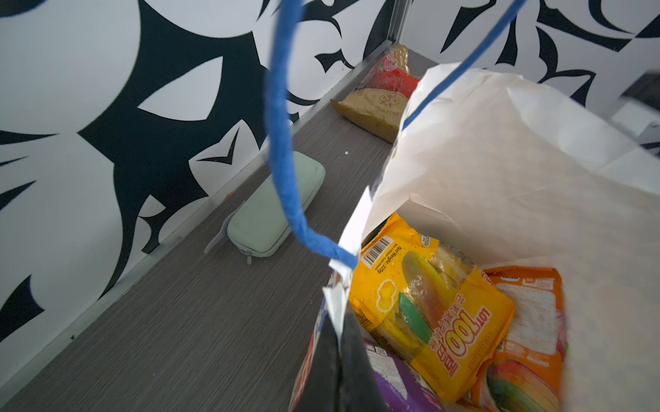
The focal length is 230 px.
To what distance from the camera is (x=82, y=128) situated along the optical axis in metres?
0.226

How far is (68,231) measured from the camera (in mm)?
260

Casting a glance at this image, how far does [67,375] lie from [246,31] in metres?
0.457

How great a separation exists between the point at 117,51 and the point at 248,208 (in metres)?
0.205

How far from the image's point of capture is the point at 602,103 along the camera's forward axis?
0.530 metres

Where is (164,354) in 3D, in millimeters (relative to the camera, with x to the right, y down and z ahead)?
(-219, 186, 289)

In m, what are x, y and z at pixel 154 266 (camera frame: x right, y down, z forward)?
(-0.268, 0.095, 0.335)

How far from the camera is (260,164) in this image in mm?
450

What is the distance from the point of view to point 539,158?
0.174 m

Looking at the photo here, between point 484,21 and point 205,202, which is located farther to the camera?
point 484,21

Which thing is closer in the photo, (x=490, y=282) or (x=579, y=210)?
(x=579, y=210)

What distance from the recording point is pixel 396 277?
279mm

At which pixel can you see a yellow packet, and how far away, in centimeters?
(429, 306), 26.4 centimeters

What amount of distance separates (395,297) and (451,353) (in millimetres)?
74

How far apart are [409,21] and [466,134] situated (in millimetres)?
630

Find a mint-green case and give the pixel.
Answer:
(271, 210)

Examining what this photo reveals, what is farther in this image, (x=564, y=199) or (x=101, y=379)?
(x=101, y=379)

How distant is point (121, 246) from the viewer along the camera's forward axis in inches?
12.59

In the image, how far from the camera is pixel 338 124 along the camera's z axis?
0.491 m
